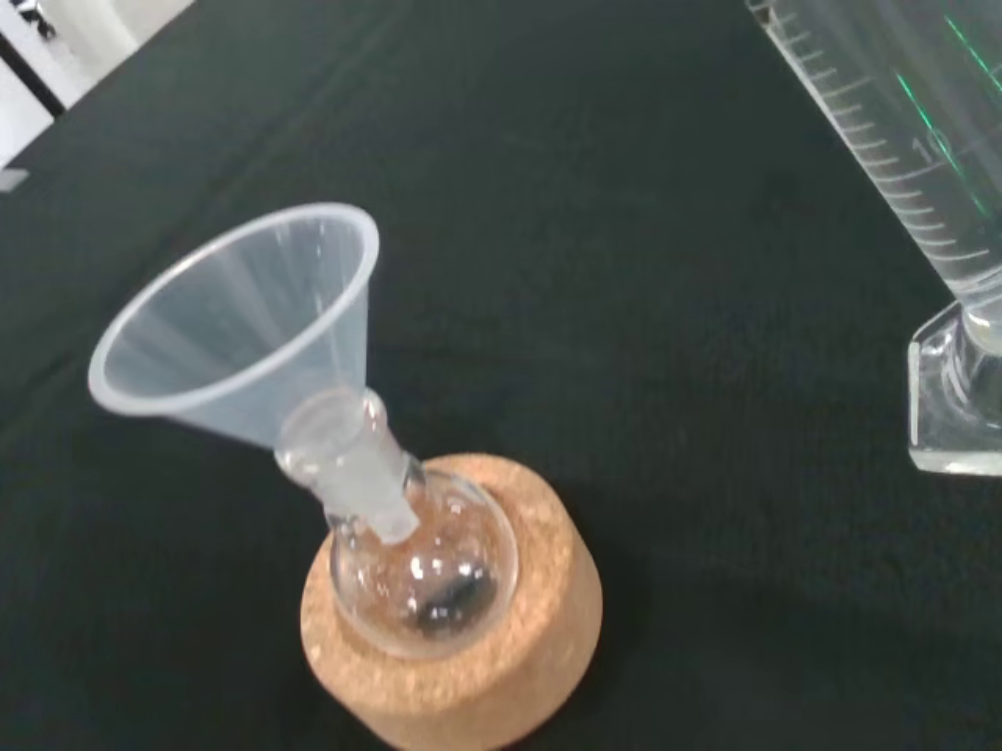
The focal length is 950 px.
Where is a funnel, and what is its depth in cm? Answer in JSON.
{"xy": [241, 344], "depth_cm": 21.7}
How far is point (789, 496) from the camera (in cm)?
27.0
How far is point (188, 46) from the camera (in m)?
0.694
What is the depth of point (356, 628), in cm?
24.2
